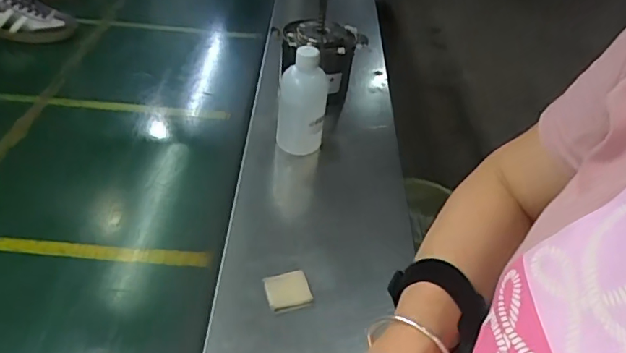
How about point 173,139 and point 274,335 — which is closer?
point 274,335

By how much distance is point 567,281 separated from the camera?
0.868 ft

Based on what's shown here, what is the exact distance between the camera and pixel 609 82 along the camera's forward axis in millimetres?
307

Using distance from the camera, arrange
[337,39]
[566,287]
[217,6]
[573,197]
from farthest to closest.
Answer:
[217,6]
[337,39]
[573,197]
[566,287]

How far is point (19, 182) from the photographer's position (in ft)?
3.879

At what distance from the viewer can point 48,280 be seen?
70.3 centimetres

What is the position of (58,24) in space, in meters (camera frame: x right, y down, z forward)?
(-0.571, -0.341, 1.165)

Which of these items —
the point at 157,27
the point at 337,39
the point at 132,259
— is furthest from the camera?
the point at 157,27

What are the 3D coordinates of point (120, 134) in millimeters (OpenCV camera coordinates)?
(-402, -88, 1084)

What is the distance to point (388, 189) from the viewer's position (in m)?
0.856

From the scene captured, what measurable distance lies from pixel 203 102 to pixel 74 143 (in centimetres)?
28.5

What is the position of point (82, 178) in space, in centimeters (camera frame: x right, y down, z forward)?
(-53.2, 0.4, 120.0)

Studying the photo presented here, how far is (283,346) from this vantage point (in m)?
0.623

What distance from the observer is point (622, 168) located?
27.6 centimetres

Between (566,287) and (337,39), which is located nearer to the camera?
(566,287)

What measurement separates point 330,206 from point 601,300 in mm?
584

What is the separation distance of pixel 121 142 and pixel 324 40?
481 mm

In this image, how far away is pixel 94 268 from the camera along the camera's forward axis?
2.343ft

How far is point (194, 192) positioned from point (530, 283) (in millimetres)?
654

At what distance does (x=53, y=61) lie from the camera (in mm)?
1287

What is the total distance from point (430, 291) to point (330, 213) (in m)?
0.443

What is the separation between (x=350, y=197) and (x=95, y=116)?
0.547m

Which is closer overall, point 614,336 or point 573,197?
point 614,336
